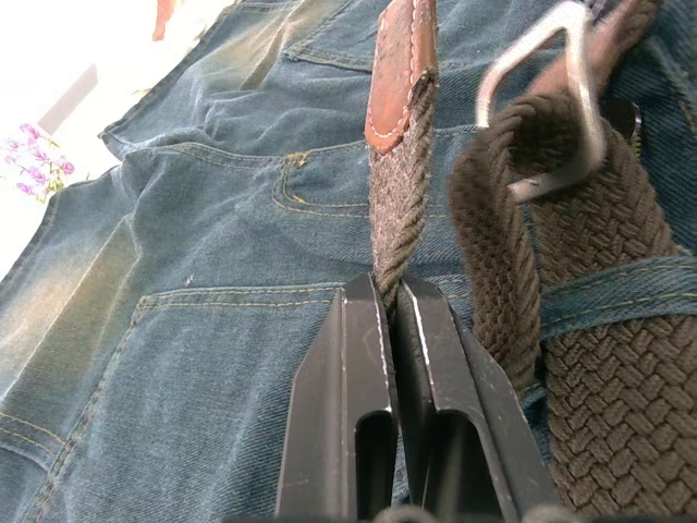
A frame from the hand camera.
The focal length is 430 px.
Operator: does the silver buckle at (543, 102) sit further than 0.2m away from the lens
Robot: no
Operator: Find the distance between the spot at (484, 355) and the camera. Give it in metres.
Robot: about 0.070m
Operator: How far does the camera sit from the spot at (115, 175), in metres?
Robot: about 0.330m
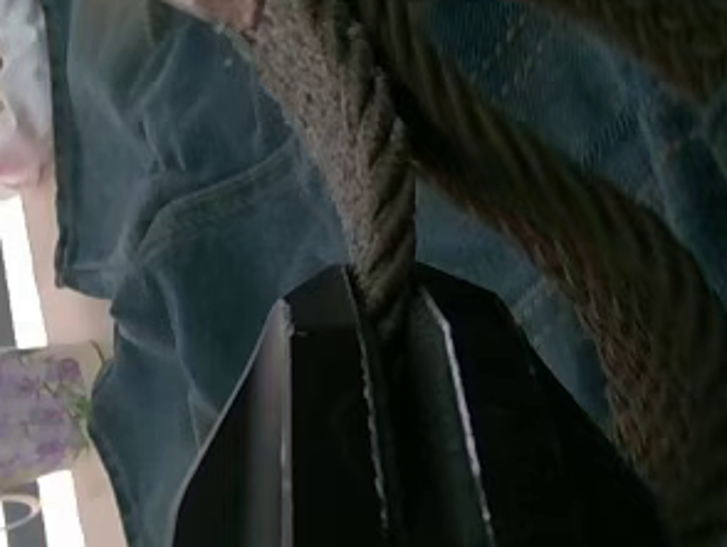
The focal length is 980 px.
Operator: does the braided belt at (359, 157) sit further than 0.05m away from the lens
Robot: yes
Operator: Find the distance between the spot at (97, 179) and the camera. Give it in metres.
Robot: about 0.441m
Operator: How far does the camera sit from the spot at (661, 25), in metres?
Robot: about 0.095m
